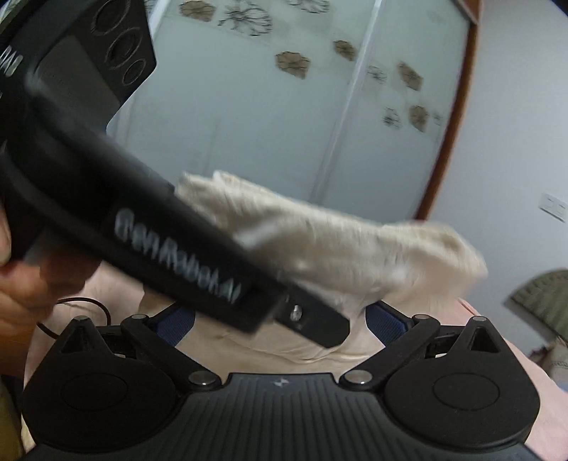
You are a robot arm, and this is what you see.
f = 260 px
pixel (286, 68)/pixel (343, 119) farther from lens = pixel (343, 119)
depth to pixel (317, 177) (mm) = 1088
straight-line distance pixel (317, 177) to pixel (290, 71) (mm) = 451
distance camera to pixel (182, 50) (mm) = 632
